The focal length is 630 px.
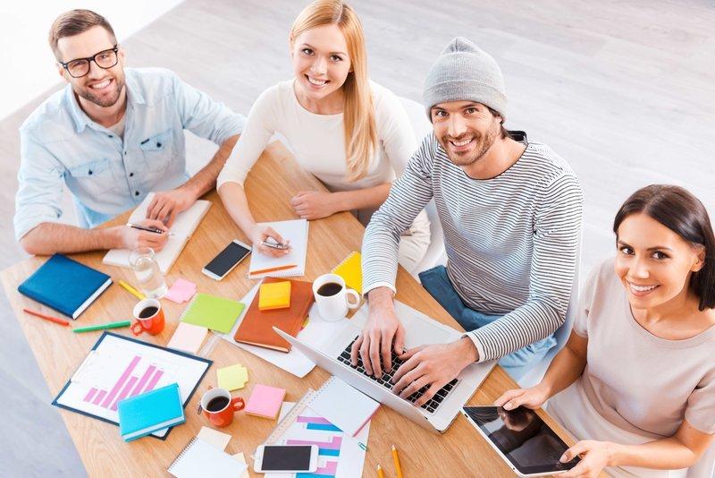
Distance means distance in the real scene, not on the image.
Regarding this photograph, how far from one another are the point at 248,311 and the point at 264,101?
0.76 metres

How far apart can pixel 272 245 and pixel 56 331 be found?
25.3 inches

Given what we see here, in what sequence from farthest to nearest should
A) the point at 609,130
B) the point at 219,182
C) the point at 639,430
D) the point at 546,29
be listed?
1. the point at 546,29
2. the point at 609,130
3. the point at 219,182
4. the point at 639,430

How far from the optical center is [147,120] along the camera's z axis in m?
2.32

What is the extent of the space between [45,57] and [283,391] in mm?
3906

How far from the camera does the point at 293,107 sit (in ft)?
7.04

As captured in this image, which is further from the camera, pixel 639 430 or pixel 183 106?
pixel 183 106

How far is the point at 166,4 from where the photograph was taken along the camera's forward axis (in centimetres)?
482

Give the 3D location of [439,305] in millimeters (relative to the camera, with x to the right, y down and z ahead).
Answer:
(225, 183, 1744)

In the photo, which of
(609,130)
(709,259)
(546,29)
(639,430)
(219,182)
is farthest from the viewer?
(546,29)

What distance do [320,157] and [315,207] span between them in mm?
249

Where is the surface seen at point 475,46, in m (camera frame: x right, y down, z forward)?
(0.31, -0.51, 1.67)

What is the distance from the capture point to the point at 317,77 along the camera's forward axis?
78.2 inches

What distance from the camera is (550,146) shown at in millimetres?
3375

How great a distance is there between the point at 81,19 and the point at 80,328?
3.32ft

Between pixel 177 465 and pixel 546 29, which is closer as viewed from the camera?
pixel 177 465

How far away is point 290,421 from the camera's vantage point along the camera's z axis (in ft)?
5.01

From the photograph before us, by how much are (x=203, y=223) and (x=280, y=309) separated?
0.49m

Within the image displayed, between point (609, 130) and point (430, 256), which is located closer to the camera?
point (430, 256)

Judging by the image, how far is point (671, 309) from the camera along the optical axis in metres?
1.43

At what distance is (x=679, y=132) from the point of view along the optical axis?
337 centimetres

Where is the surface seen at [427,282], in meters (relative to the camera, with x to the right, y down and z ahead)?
(0.24, 0.15, 2.16)

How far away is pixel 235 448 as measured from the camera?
1.50 m
